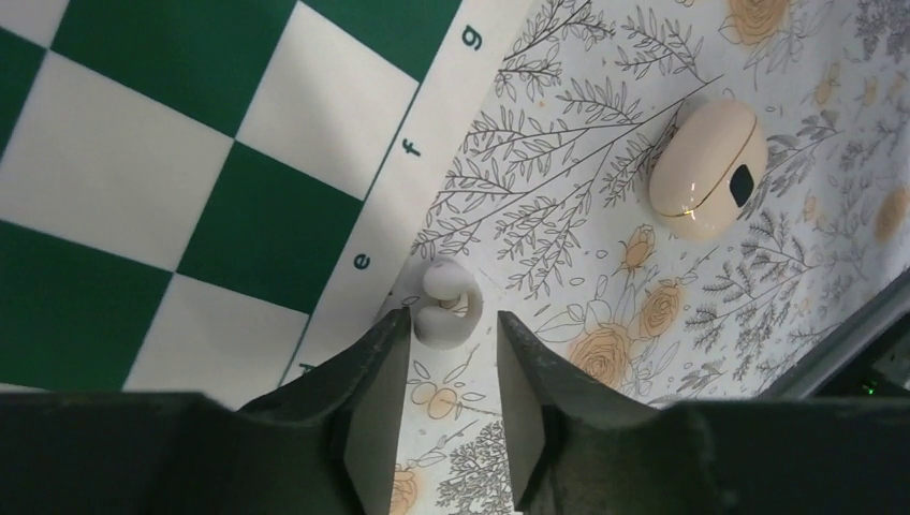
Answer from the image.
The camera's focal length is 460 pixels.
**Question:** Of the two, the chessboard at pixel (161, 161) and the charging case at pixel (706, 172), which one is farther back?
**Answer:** charging case

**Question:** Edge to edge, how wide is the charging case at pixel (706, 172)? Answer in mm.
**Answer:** 53

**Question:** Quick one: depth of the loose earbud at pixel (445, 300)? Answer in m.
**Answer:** 0.155

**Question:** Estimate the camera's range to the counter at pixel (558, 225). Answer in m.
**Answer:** 0.172

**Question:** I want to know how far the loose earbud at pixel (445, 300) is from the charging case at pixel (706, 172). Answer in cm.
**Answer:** 10.8

